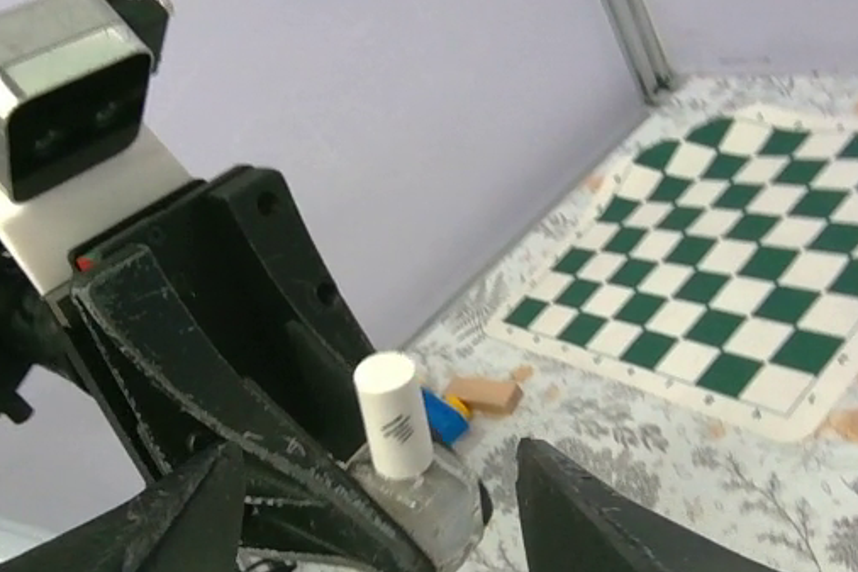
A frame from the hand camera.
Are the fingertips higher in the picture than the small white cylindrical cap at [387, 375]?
no
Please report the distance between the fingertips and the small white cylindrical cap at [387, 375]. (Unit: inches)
1.2
